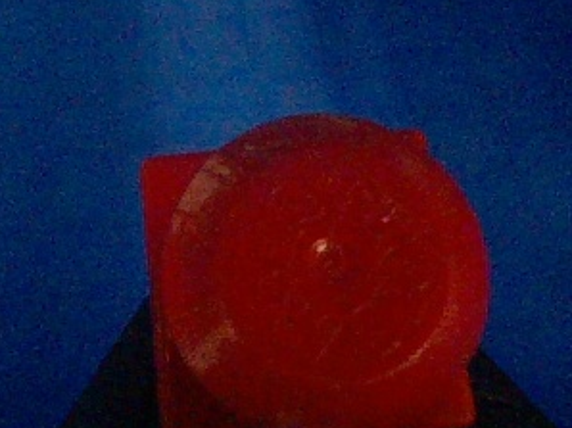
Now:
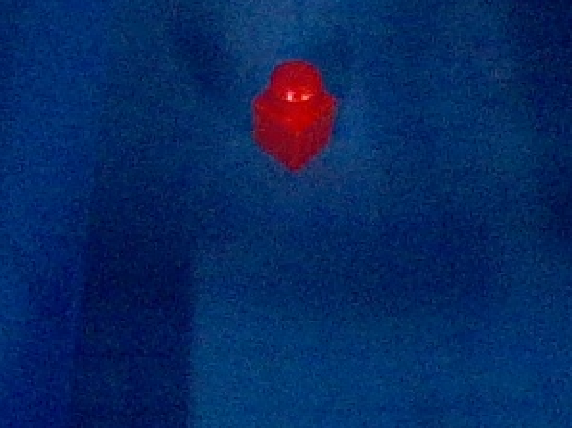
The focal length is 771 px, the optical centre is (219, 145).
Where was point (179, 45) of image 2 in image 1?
[81, 81]
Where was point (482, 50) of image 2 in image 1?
[491, 54]
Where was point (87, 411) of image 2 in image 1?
out of view
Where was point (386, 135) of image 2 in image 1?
hidden
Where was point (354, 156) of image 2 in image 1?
hidden
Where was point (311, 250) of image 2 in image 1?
hidden
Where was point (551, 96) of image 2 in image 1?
out of view
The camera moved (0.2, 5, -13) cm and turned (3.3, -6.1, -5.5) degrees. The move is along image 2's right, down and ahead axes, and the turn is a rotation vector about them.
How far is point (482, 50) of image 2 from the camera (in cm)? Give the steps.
Match in image 1: (491, 54)
Lens distortion: small
Corrected for the turn = (491, 54) rotated by (-3.3, 6.1, 5.5) degrees = (592, 127)
Parallax in x = 592 − 482 = 110 px
Pixels from centre = 592 − 219 = 373 px
Depth = (focal length × move right − pixels from centre × move ahead) / parallax = (771 × 0.2 − 373 × (-13)) / 110 = (154.2 − (-4849)) / 110 = 5003.2 / 110 = 45.5 cm
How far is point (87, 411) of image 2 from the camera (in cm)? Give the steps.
Match in image 1: out of view, so can't triangulate
Estimated depth ≈ 34.9 cm
